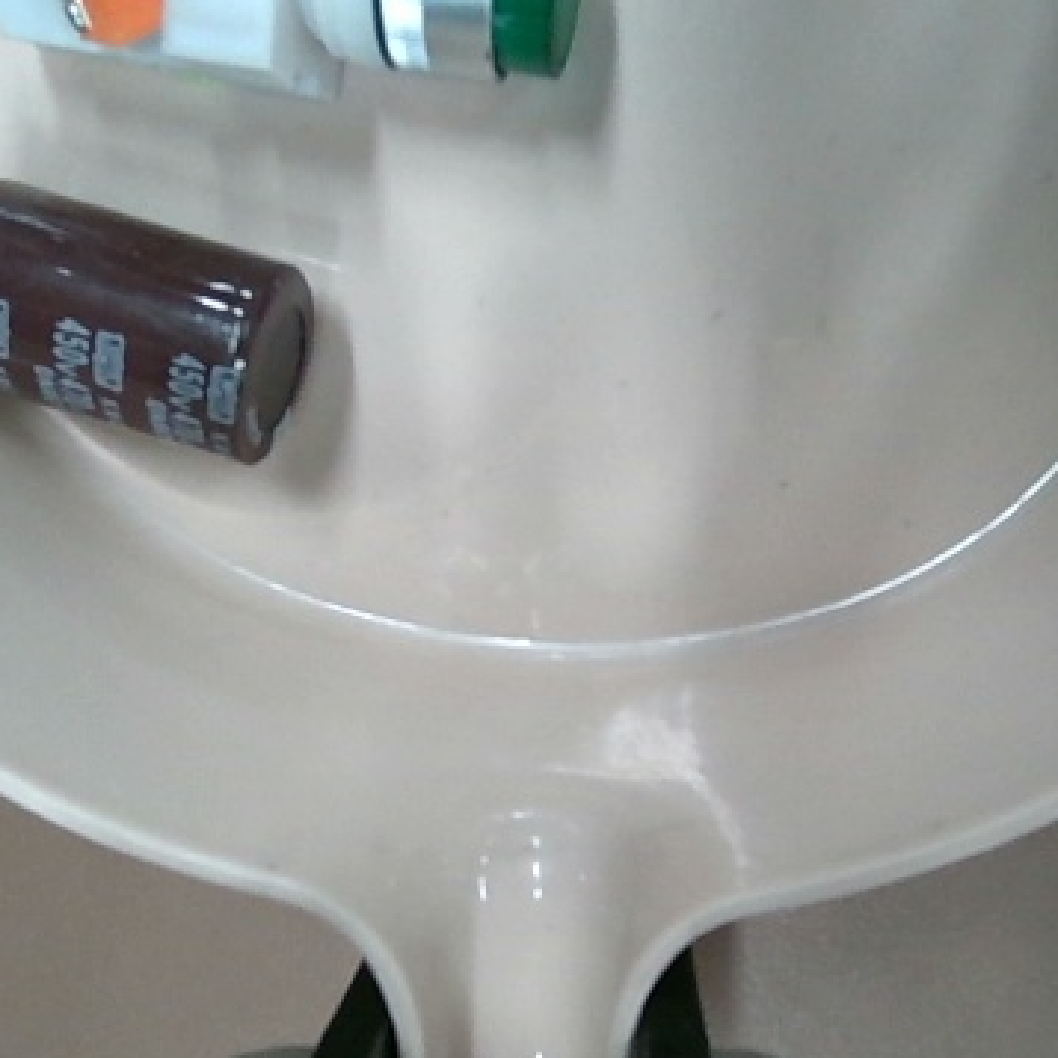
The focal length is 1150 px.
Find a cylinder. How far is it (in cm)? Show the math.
Pixel: (45, 297)
Endpoints: (64, 406), (123, 216)
Size in the image = sqrt((123 - 64)^2 + (406 - 216)^2) = 199 px
Actual size: about 2.9 cm
Depth = focal length * actual size / size in the image = 1150 * 2.9 / 199 = 16.8 cm
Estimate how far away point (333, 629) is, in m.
0.189
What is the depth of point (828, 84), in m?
0.173
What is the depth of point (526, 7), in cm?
15.3
